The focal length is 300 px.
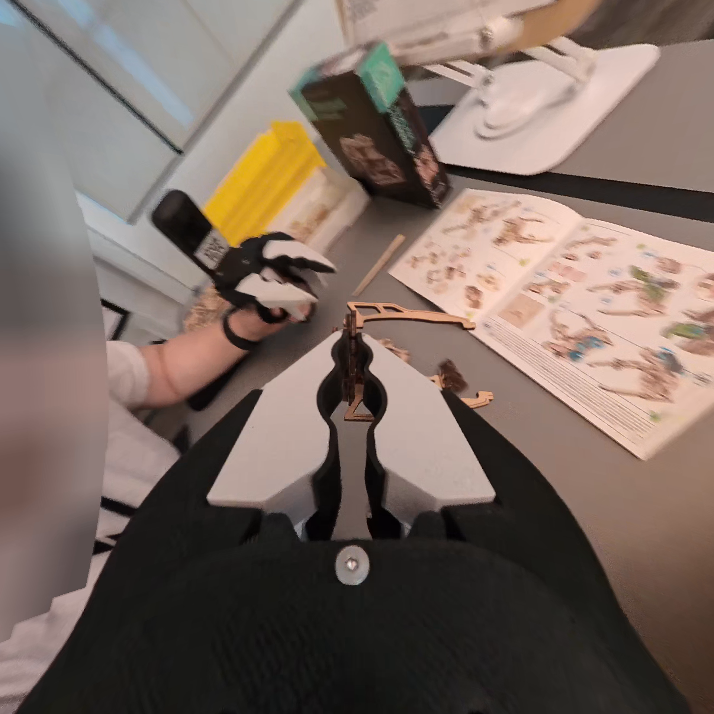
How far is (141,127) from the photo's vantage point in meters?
2.227

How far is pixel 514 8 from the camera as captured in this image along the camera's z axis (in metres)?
0.213

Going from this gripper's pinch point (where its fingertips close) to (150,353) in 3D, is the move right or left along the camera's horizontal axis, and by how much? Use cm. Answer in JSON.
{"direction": "left", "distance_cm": 34.1}

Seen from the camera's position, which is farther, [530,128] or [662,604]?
[530,128]

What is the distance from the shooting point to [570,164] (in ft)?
0.995

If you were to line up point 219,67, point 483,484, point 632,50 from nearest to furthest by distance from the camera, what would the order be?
point 483,484 < point 632,50 < point 219,67

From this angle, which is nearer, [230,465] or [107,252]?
[230,465]

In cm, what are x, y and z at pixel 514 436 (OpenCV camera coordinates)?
(12.1, 6.1, 23.0)

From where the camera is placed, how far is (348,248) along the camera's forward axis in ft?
1.551

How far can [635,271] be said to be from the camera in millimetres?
228

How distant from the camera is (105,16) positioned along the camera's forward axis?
6.236 ft

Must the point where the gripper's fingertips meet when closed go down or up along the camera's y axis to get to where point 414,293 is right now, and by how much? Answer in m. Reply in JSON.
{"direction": "up", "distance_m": 0.061}

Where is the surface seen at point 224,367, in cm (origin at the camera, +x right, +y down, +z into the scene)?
(-22.1, 1.7, 49.8)

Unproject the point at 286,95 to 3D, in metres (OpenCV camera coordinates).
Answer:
(-0.577, -2.143, 2.454)

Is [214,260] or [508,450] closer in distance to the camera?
[508,450]

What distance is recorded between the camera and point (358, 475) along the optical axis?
0.294m

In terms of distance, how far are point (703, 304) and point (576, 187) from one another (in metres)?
0.158

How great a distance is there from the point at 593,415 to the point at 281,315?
29.2 centimetres

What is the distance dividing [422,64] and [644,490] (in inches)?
15.39

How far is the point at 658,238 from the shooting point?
0.229 metres

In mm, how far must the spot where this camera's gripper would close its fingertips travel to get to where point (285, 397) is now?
69

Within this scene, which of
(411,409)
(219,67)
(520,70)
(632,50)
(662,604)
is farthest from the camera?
(219,67)

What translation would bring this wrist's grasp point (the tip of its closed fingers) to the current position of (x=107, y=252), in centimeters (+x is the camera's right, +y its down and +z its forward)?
(-196.2, -81.0, 220.2)

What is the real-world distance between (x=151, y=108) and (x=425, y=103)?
2710mm

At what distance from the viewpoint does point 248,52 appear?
227.3cm

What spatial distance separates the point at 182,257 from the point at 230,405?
2756 mm

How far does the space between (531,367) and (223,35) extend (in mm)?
3226
